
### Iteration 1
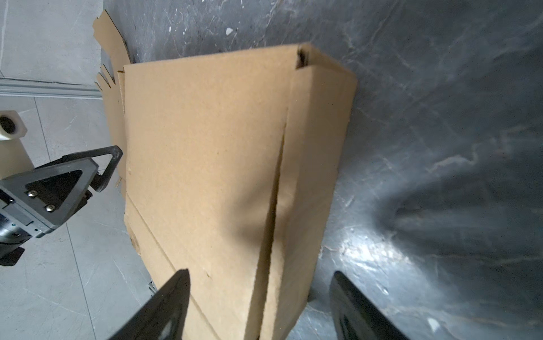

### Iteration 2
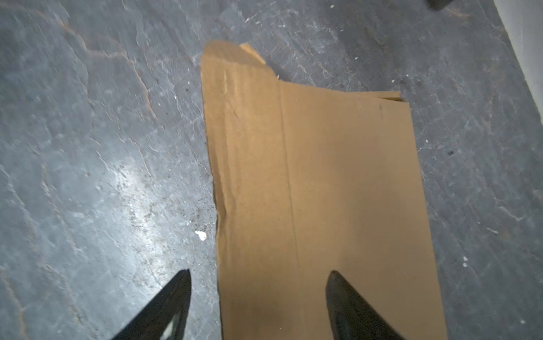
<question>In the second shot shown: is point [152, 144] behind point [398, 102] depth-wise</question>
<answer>Nope.</answer>
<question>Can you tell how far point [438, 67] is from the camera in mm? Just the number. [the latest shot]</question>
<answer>267</answer>
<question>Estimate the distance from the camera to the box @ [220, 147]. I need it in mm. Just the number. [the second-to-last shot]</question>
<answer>109</answer>
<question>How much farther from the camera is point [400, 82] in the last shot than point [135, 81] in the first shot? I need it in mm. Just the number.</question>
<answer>41</answer>
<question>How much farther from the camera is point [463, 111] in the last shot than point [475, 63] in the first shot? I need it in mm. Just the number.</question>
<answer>194</answer>
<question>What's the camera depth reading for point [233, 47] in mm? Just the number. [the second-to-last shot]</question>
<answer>163</answer>
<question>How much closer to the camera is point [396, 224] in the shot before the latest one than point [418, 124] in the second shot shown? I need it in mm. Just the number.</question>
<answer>154</answer>
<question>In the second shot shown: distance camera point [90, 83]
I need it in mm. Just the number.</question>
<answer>206</answer>
